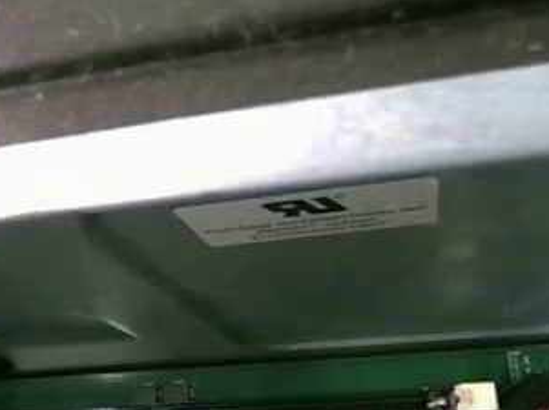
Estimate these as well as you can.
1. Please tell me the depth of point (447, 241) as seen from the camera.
around 4.0 inches
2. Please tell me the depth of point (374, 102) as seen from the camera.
around 1.8 inches
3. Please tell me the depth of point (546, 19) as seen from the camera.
around 1.8 inches
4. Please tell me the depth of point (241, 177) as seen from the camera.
around 1.8 inches
